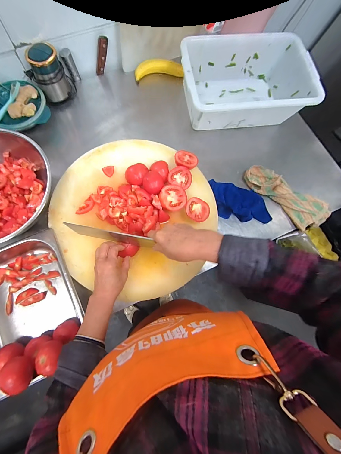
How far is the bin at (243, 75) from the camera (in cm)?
65.7
